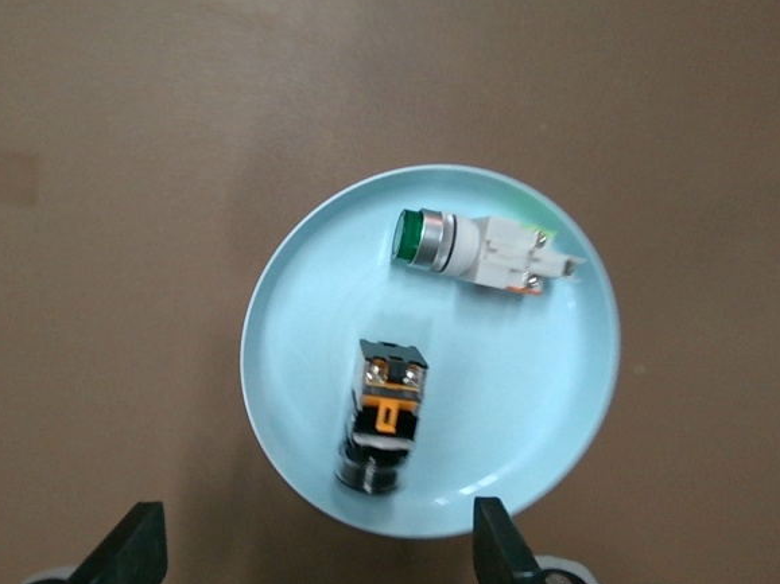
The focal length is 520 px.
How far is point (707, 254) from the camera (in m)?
0.272
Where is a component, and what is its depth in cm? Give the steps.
Pixel: (491, 250)
Edges: (395, 232), (576, 268)
Size in pixels = sqrt((576 - 395)**2 + (268 - 232)**2) = 185 px
Actual size ~ 8.2 cm
Distance from the camera = focal length * actual size / size in pixels = 520 * 8.2 / 185 = 23.0 cm
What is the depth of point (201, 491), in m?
0.266
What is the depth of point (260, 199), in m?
0.244
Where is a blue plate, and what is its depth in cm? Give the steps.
Pixel: (523, 368)
Edges: (241, 351), (617, 351)
Size in pixels = 617 - 241 = 376 px
Actual size ~ 18.4 cm
Distance from the camera = focal length * actual size / size in pixels = 520 * 18.4 / 376 = 25.4 cm
